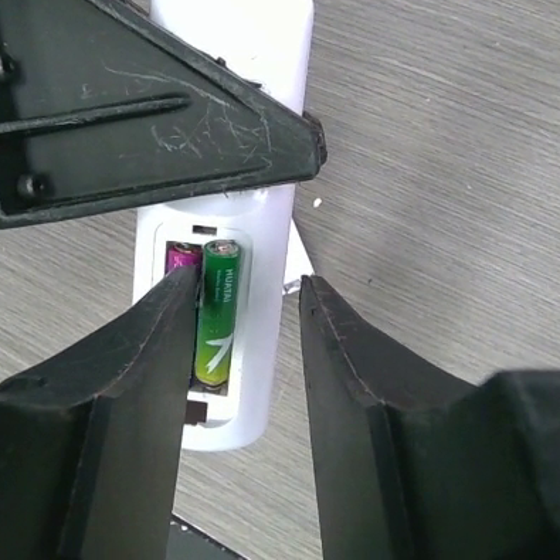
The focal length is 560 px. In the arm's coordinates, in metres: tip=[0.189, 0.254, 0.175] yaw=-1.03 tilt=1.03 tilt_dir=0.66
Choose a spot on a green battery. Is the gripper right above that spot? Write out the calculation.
Green battery: pixel (217, 315)
Spot straight below the gripper: (250, 287)
Gap right in the picture ≈ -0.010 m
Gap up in the picture ≈ -0.008 m
Picture right, in the arm's axes = (cos(yaw), sin(yaw)) = (cos(-1.03), sin(-1.03)) = (0.515, -0.857)
Picture up, in the arm's axes = (-sin(yaw), cos(yaw)) = (0.857, 0.515)
Move = gap right × picture right + gap up × picture up = -0.010 × (0.515, -0.857) + (-0.008) × (0.857, 0.515) = (-0.012, 0.004) m
Target = tip + move = (0.189, 0.254) + (-0.012, 0.004) = (0.177, 0.258) m
Distance to move = √((-0.012)² + 0.004²) = 0.013 m
Lined up (within 0.02 m)? 0.013 < 0.02, so yes
